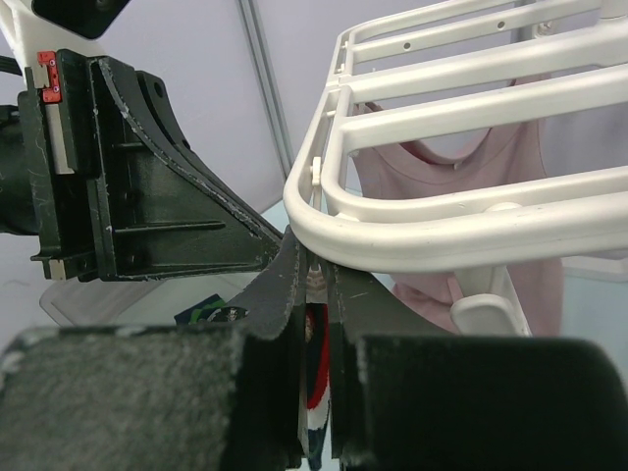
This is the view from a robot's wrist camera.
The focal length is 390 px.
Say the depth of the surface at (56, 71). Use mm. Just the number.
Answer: 170
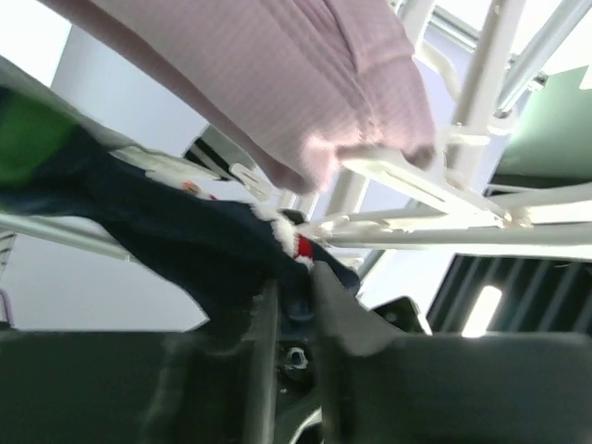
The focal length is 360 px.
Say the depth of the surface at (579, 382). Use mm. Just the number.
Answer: 30
